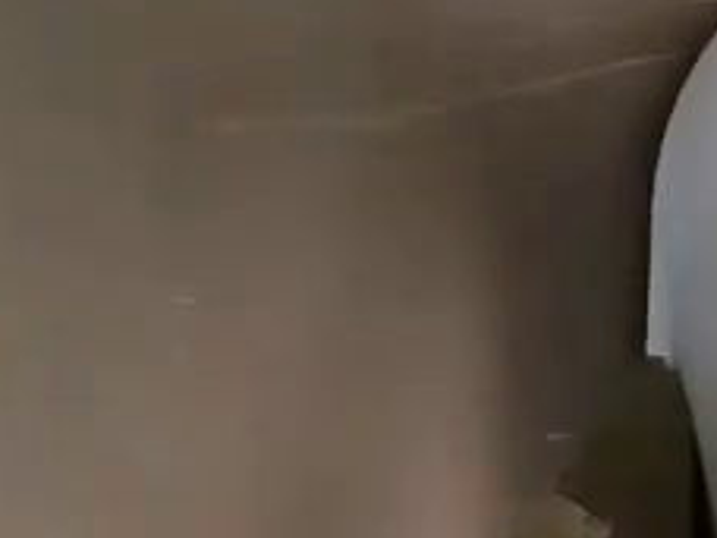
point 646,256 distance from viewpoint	16.0 centimetres.
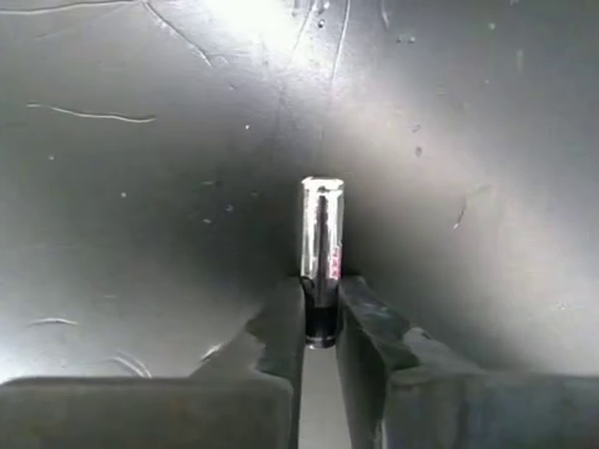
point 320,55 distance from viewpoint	9.1 centimetres.
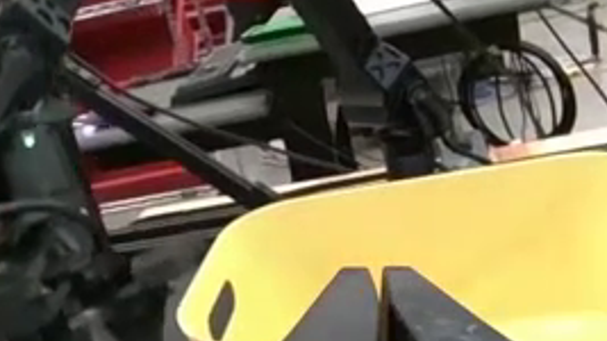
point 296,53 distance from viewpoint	121.6 centimetres.
